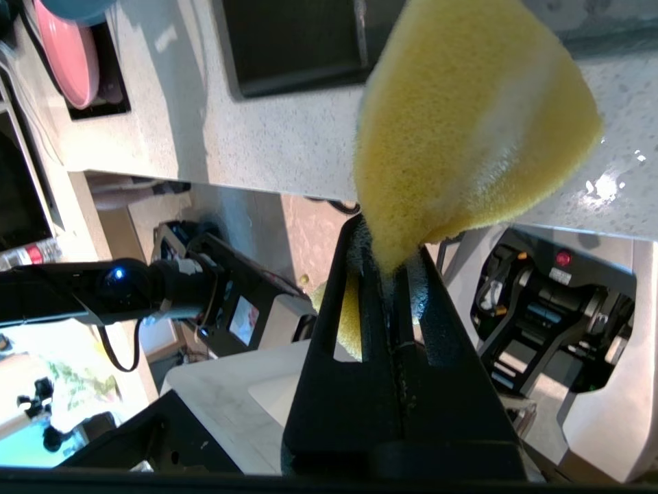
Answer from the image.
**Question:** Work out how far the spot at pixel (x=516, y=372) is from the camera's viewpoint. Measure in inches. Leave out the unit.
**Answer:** 36.2

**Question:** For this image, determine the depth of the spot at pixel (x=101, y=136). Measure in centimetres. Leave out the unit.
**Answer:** 83.2

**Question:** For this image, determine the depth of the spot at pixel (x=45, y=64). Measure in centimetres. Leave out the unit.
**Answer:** 82.4

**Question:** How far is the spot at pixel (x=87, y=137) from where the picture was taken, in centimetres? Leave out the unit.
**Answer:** 89.4

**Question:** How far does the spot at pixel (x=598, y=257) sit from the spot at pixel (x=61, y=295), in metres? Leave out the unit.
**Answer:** 0.925

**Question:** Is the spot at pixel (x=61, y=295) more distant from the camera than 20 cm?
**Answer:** Yes

